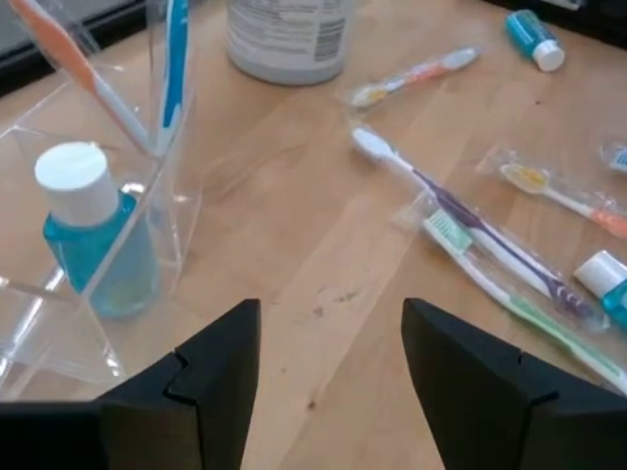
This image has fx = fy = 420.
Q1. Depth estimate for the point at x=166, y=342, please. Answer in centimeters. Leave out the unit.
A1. 20.0

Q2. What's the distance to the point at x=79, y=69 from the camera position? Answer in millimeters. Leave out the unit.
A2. 179

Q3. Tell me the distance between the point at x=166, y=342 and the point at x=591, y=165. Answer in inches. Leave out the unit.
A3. 13.4

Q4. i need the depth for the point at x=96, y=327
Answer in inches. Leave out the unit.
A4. 7.8

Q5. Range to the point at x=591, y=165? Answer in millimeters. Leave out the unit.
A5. 343

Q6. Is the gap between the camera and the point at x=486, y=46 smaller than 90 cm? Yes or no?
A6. yes

